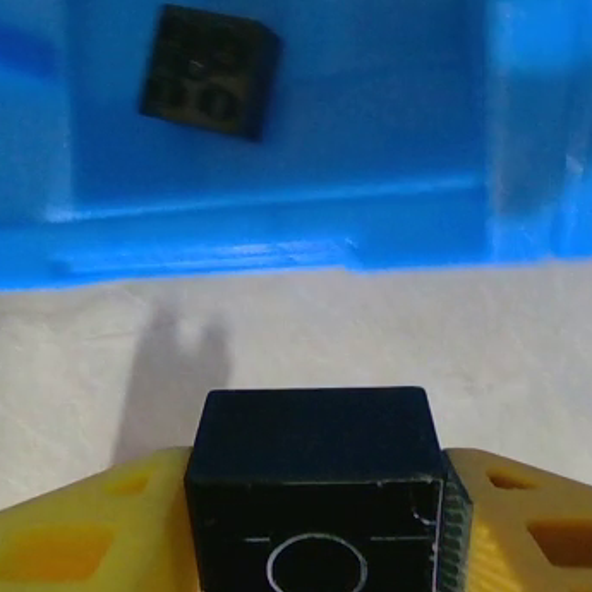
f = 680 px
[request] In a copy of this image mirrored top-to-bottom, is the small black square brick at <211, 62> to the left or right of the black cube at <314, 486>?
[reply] left
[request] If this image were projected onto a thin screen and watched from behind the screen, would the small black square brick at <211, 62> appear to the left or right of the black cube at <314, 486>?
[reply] right
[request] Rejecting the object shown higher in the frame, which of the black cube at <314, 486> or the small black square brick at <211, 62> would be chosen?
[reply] the black cube
